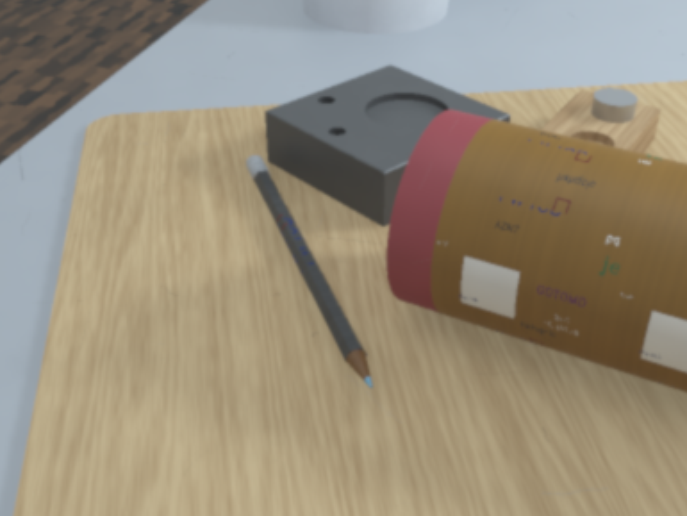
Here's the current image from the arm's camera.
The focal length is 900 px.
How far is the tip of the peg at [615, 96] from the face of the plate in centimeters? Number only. 0.8
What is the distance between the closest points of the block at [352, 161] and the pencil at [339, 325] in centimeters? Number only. 0.6
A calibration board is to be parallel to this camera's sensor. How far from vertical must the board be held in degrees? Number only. 35
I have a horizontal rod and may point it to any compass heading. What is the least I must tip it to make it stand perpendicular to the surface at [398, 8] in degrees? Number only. 5
